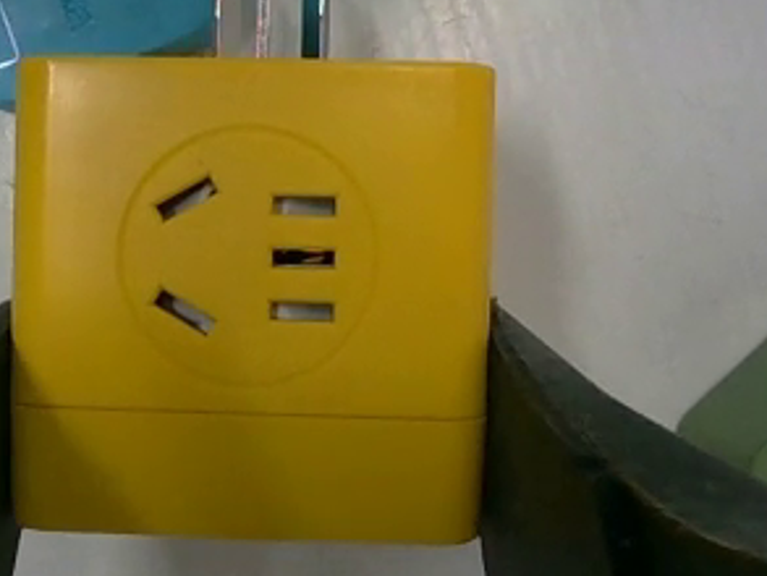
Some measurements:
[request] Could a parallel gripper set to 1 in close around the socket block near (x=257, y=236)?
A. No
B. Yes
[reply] A.
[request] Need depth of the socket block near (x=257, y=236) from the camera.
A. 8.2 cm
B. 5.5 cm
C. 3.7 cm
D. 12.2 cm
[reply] D.
